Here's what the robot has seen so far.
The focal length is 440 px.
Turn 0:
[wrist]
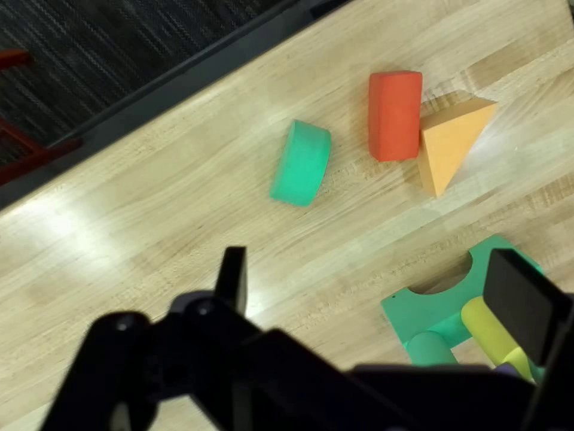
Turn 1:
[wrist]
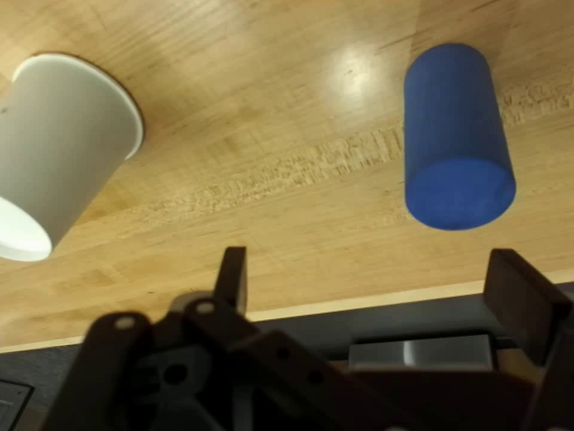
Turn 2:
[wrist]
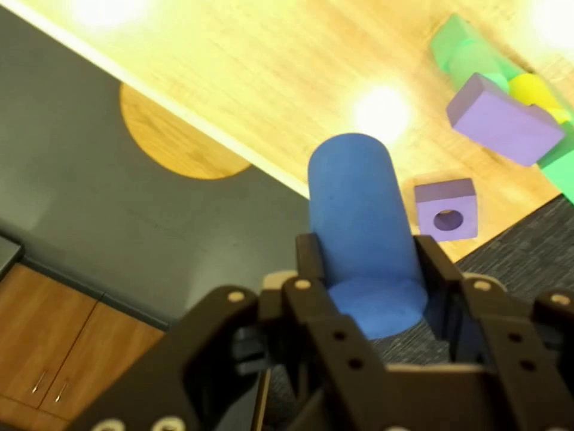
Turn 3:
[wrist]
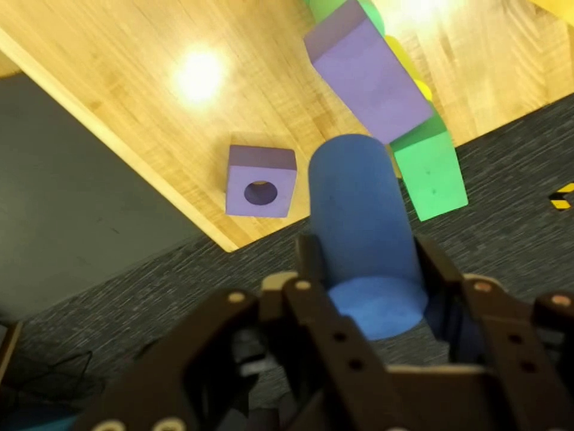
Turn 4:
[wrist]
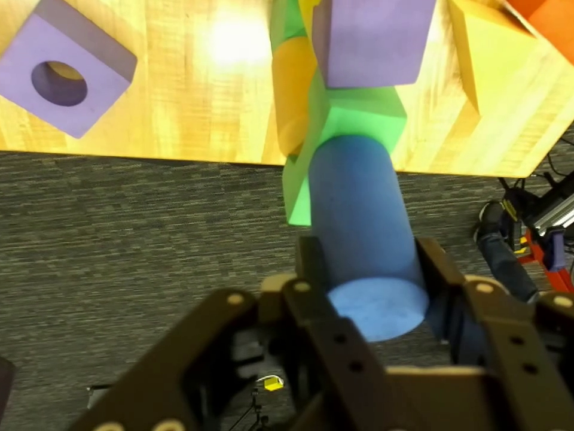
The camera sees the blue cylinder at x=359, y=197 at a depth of 6.5 in.
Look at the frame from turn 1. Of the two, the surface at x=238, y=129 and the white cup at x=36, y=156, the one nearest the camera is the white cup at x=36, y=156.
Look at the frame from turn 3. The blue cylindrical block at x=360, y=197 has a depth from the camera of 6.6 in.
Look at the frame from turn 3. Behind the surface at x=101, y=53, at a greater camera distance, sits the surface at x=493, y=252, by 85.3 in.
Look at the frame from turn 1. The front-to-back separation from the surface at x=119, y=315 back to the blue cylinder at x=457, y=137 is 1.7 in.
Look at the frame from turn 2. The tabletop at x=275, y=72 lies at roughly 20.7 in from the camera.
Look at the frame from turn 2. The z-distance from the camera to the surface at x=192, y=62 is 20.5 in.
